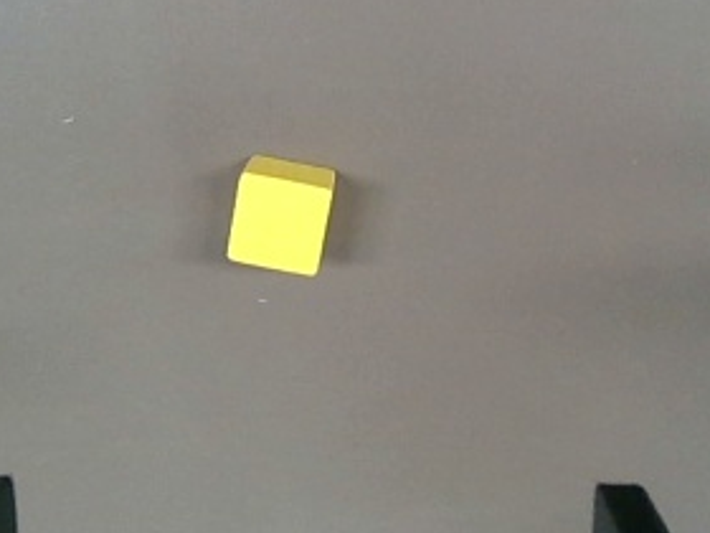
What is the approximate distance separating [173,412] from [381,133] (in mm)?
215

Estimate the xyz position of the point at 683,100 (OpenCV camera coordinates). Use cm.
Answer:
(18.8, -9.5, 54.9)

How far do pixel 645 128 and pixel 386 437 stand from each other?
0.243m

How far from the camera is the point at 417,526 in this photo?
636 millimetres

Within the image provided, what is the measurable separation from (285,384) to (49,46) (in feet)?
0.795

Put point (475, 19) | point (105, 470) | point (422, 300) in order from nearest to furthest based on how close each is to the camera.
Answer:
point (475, 19) < point (422, 300) < point (105, 470)

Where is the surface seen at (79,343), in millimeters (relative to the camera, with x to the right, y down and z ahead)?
(-166, 45, 604)

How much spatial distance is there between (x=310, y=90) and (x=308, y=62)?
0.016 metres

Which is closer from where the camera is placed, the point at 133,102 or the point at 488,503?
the point at 133,102

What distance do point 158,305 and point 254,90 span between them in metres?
0.143

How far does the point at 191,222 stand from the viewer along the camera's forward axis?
57.9 cm

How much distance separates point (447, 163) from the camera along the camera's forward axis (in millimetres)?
564

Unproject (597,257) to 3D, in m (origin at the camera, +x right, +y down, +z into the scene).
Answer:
(0.143, -0.006, 0.579)

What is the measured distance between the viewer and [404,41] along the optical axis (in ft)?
1.783

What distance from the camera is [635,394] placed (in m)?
0.605

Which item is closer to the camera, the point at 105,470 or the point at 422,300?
the point at 422,300

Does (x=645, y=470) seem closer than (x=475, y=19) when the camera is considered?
No

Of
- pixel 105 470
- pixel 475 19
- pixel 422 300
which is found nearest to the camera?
pixel 475 19

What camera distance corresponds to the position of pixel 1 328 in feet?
1.976

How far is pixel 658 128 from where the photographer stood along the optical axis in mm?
555

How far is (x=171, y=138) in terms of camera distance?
56.4 cm

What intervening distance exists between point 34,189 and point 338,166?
178 millimetres

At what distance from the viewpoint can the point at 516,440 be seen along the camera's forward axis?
616mm
